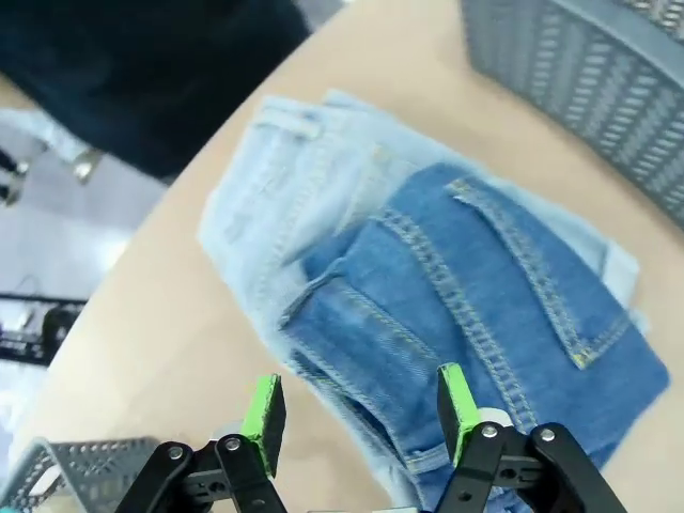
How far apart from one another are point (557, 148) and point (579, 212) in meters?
0.056

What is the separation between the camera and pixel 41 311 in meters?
1.600

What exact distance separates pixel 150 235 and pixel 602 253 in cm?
39.2

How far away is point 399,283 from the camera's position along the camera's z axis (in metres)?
0.202

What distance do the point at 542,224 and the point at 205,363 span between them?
0.914ft

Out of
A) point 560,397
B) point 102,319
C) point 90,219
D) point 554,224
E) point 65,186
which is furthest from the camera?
point 65,186

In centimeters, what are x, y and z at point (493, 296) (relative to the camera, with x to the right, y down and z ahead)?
(8.4, 2.2, 20.3)

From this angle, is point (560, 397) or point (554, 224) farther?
point (554, 224)

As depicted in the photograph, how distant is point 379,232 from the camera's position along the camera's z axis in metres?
0.214

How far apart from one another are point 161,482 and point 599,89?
0.988ft

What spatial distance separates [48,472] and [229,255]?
0.262 metres

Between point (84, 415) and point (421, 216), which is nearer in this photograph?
point (421, 216)

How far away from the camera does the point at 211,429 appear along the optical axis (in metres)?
0.298

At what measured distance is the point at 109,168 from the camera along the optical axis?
1.626 m

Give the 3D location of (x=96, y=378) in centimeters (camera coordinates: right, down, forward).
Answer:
(-25.9, 12.9, 34.2)

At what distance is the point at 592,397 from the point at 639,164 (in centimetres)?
17.6

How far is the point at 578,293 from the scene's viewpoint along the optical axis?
19.4 cm

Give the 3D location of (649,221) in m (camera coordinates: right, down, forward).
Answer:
(0.244, -0.028, 0.239)

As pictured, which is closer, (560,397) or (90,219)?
(560,397)

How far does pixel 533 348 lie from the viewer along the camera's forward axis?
197mm

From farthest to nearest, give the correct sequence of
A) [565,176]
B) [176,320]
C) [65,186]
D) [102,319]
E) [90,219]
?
[65,186]
[90,219]
[102,319]
[176,320]
[565,176]

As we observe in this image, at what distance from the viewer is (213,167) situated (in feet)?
1.150

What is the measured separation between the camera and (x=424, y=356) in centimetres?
19.3
